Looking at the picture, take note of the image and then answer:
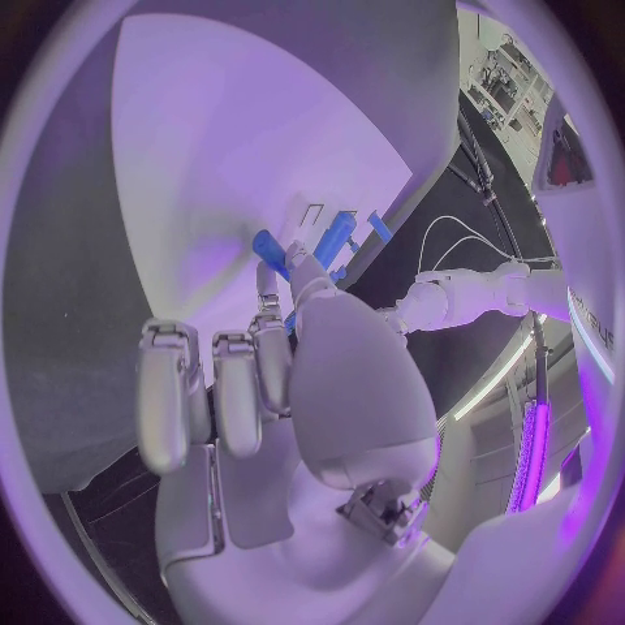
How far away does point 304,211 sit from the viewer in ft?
0.41

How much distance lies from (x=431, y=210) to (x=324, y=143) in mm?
719

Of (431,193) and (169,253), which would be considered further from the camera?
(431,193)

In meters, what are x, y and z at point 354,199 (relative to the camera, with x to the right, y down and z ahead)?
(0.058, -0.106, 0.186)

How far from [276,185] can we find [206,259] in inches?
2.37

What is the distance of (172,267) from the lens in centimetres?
8.5

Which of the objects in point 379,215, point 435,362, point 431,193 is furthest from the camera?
point 435,362

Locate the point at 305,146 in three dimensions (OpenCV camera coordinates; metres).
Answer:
(0.000, -0.083, 0.091)

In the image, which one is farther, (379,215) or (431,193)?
(431,193)

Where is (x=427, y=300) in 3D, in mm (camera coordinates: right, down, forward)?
(260, -20, 322)

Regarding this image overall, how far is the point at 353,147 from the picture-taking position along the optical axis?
11.9 cm

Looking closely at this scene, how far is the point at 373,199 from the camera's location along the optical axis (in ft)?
0.73

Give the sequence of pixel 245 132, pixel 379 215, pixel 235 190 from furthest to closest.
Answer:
pixel 379 215 > pixel 235 190 > pixel 245 132

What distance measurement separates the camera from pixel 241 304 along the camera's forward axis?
181 millimetres

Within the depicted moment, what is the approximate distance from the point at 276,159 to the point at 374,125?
3.85 inches

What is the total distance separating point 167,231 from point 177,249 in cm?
1.3

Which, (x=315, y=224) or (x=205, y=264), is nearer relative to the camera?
(x=205, y=264)

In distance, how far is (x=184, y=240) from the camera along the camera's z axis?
0.261 ft

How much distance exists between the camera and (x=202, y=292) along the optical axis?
0.12 m

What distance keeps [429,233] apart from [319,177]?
0.71m

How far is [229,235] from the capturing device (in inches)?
4.09

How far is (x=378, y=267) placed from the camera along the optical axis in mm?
787

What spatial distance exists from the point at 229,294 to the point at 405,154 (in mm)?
269
